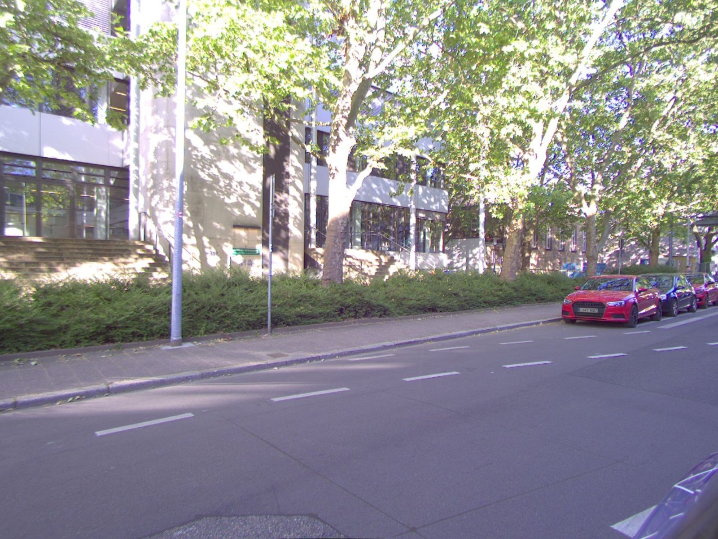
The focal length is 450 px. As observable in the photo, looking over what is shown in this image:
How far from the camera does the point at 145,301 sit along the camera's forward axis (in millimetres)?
8068

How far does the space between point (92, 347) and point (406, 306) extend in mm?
7967

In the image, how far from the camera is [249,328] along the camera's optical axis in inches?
359

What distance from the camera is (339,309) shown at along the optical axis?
11260 millimetres

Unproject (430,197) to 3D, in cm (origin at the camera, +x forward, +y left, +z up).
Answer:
(3364, -526, 517)

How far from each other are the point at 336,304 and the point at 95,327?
17.2 feet

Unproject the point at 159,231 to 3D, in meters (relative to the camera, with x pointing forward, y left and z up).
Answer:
(16.03, 7.37, 1.35)

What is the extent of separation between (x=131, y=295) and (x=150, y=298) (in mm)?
346

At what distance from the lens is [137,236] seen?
51.9ft

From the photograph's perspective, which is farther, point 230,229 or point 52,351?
point 230,229

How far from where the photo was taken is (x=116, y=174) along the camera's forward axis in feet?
76.1

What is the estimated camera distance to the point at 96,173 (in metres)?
18.4

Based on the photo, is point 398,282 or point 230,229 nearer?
point 398,282

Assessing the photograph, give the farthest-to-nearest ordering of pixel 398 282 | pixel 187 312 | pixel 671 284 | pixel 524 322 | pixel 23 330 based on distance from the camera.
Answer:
1. pixel 671 284
2. pixel 398 282
3. pixel 524 322
4. pixel 187 312
5. pixel 23 330

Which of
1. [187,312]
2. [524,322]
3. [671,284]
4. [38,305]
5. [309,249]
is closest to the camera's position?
[38,305]

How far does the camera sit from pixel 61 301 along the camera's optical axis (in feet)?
24.4

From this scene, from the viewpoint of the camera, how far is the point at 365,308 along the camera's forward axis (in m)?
11.4

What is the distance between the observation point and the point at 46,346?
6728mm

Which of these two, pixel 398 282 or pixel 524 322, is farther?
pixel 398 282

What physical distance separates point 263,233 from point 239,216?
1.30 meters

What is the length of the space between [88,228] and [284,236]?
8.32 meters

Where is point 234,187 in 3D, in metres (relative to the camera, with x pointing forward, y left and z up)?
(17.41, 4.98, 3.15)

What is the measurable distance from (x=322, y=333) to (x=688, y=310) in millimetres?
15189
